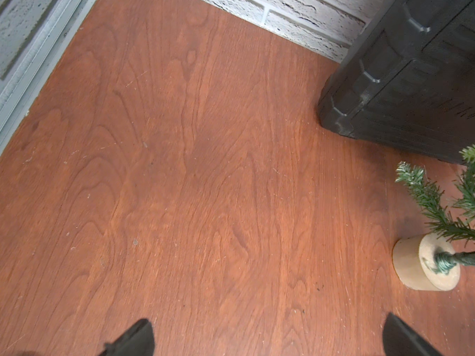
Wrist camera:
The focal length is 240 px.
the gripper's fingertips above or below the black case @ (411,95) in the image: below
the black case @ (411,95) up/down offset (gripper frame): up by 5.4 cm
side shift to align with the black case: right by 18.0 cm
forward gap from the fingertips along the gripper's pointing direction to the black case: 25.6 cm
